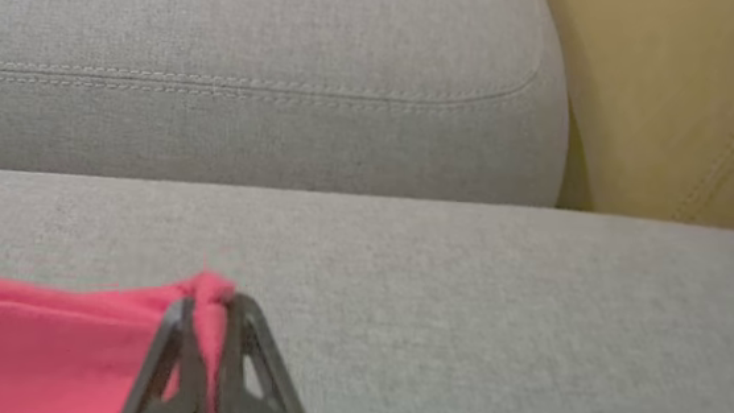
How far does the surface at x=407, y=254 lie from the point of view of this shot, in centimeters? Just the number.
24.3

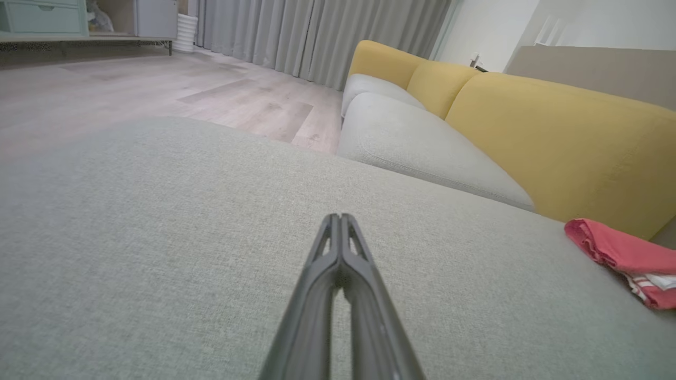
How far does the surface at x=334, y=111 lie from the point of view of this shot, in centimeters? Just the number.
234.6

